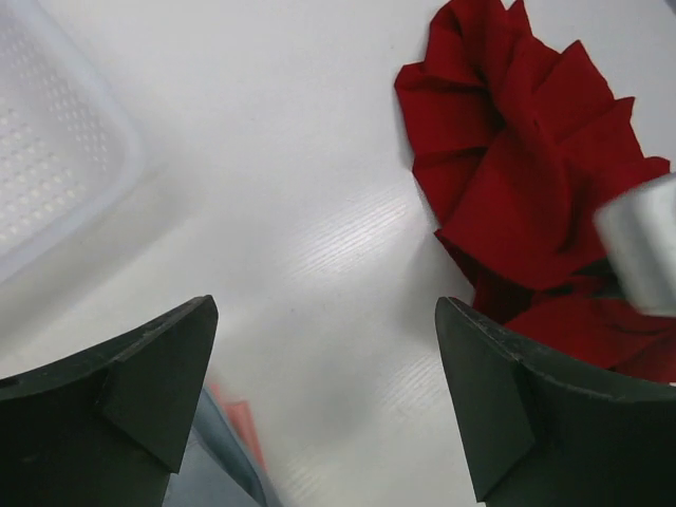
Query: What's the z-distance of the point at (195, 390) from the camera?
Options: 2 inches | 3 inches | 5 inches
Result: 5 inches
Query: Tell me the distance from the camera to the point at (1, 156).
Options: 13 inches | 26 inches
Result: 13 inches
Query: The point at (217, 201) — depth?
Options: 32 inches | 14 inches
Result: 14 inches
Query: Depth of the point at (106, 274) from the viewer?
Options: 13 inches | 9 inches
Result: 13 inches
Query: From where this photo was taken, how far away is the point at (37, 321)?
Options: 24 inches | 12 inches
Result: 12 inches
